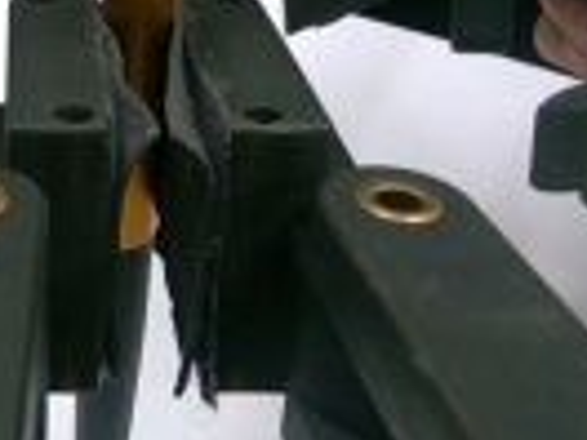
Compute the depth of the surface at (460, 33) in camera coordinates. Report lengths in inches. 13.0 in
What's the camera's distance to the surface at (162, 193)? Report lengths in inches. 3.9 in
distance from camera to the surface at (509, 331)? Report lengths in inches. 2.7 in
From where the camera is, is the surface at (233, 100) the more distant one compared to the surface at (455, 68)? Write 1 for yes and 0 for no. 0
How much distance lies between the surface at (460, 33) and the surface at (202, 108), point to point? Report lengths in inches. 9.9 in
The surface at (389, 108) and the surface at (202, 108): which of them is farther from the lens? the surface at (389, 108)
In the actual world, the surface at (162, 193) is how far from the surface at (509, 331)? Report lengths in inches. 1.7 in
